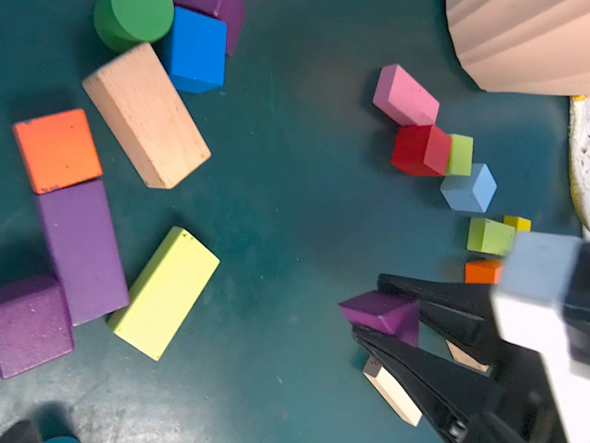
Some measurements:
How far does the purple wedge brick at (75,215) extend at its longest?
60 millimeters

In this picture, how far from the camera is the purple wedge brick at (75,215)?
196 millimeters

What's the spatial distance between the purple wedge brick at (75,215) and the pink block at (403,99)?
243 millimeters

